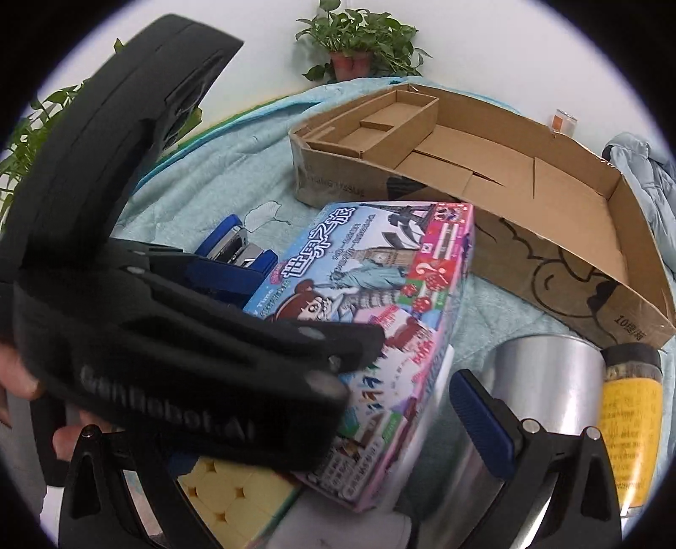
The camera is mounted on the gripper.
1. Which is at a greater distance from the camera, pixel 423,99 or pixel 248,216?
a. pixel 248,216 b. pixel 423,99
b
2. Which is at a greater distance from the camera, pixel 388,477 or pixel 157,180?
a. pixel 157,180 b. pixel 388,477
a
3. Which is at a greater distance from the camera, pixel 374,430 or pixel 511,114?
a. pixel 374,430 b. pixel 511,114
b
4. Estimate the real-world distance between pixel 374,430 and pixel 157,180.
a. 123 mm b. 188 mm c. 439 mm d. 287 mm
c
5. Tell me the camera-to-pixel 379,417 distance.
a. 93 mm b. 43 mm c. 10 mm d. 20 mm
a
